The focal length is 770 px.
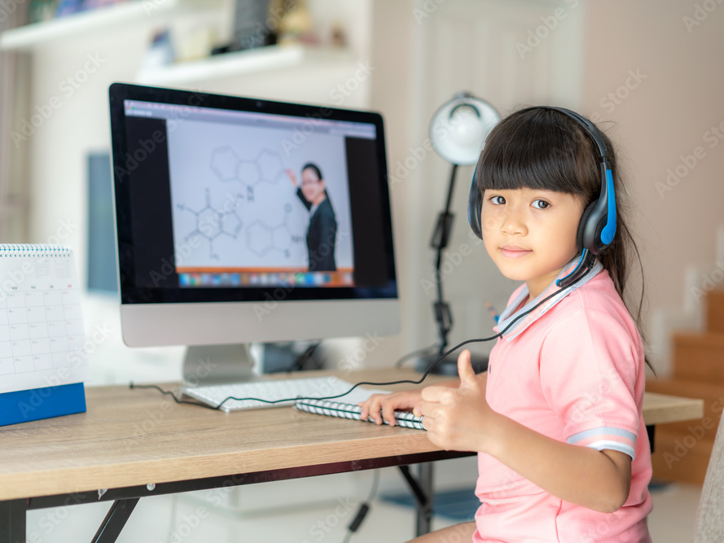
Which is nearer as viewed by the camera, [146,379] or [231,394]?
[231,394]

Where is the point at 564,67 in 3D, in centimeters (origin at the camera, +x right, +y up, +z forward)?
(89, 90, 340)

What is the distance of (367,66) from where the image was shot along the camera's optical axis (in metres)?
2.87

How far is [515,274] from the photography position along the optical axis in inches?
39.4

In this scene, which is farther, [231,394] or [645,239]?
[645,239]

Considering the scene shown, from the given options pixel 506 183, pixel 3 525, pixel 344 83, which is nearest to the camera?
pixel 3 525

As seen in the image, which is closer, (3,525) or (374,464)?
(3,525)

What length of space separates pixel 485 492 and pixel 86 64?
4353 mm

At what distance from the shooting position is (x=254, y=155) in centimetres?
139

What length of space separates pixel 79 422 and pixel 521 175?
0.67 meters

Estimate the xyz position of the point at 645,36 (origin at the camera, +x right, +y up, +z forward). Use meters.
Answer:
(1.34, 1.11, 3.64)

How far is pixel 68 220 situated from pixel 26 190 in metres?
0.59

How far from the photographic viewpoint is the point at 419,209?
9.89ft

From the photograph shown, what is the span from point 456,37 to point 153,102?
2.07 metres

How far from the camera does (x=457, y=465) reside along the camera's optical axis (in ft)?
10.5

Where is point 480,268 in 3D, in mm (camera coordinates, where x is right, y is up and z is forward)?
(498, 14, 3255)

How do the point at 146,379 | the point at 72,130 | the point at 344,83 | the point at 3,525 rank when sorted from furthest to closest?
1. the point at 72,130
2. the point at 146,379
3. the point at 344,83
4. the point at 3,525

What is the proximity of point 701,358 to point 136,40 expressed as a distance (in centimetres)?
341

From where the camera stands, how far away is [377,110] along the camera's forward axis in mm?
2863

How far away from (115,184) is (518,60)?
2.46 m

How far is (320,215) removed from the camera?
145 centimetres

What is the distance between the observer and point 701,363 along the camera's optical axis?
12.3 feet

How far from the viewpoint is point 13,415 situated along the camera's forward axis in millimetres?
1015
